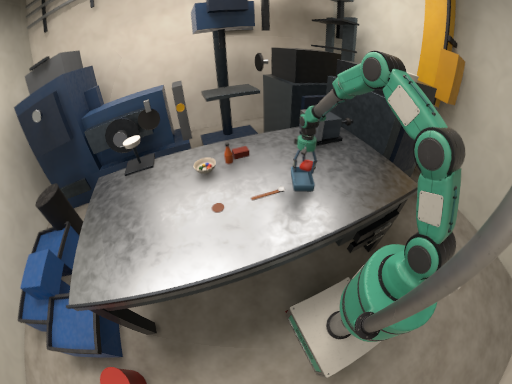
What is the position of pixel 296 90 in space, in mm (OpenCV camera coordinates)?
(496, -1244, 2184)

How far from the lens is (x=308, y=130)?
3.044 ft

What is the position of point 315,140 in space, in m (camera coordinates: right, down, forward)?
(0.305, -0.264, 0.965)

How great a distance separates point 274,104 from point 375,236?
2.255 metres

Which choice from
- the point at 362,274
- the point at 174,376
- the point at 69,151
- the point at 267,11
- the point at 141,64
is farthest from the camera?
the point at 141,64

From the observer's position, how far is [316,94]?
2.308 meters

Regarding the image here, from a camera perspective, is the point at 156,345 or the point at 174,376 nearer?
the point at 174,376

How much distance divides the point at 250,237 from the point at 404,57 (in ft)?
11.956

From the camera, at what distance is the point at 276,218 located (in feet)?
3.202

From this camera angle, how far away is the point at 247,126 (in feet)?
11.033

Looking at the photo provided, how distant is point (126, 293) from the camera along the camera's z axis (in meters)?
0.663

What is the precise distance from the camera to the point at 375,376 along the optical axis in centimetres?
83.1

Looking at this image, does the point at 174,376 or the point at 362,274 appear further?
the point at 174,376

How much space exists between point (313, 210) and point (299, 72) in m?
1.960

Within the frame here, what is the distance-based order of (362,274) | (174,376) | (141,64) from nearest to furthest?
(362,274), (174,376), (141,64)

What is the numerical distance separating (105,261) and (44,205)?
5.339 feet

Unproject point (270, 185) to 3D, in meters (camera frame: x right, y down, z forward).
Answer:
(0.085, -0.038, 1.160)

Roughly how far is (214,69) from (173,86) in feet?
4.911

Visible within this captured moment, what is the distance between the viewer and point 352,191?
3.615 feet

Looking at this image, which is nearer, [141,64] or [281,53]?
[281,53]

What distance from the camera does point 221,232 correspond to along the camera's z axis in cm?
92.1

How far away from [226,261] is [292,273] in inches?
39.19

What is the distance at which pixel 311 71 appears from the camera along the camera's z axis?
2165mm
